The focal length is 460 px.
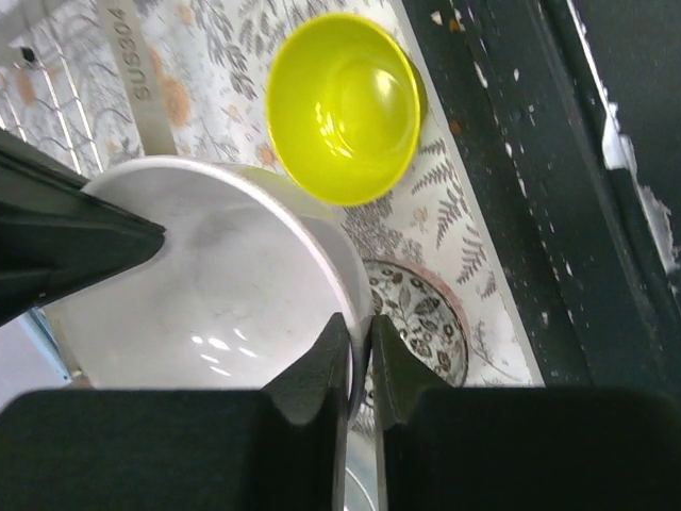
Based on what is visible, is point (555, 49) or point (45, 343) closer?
point (555, 49)

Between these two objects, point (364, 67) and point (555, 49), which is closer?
point (555, 49)

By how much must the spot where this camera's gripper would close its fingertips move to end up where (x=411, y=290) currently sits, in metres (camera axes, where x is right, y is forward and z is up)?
(0.045, 0.187, -0.005)

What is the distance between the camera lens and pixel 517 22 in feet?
0.83

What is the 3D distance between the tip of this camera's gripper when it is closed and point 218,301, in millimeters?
72

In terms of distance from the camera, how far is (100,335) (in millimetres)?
175

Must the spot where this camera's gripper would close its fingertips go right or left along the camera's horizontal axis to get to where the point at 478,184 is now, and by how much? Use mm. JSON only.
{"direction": "right", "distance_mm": 83}

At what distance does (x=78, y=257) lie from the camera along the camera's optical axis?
0.15 metres

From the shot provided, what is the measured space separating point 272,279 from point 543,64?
0.648ft

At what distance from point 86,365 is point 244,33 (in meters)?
0.29

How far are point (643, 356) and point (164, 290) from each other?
27.2 centimetres

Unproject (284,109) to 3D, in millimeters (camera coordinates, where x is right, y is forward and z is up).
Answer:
(-37, 314, 99)

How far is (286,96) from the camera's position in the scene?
0.31 m

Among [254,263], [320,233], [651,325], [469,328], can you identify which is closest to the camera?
[320,233]

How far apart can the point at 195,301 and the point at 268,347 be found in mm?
36

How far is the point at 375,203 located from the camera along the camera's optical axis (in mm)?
344

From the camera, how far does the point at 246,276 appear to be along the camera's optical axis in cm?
18.4

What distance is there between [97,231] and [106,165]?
429mm

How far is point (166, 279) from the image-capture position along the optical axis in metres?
0.19

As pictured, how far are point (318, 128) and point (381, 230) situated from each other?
87 mm

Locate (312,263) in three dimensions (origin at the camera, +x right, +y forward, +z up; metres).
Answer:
(-0.010, 0.167, -0.003)

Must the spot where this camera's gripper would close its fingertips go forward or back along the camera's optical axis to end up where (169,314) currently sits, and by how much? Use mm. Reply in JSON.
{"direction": "forward", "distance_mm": 40}

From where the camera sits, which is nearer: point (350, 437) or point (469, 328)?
point (469, 328)

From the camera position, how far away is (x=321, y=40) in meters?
0.29

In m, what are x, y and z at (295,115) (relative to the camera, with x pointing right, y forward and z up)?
(-0.031, 0.320, 0.097)

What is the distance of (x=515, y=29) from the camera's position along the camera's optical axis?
0.26 metres

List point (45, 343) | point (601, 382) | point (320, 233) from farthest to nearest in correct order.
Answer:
1. point (45, 343)
2. point (601, 382)
3. point (320, 233)
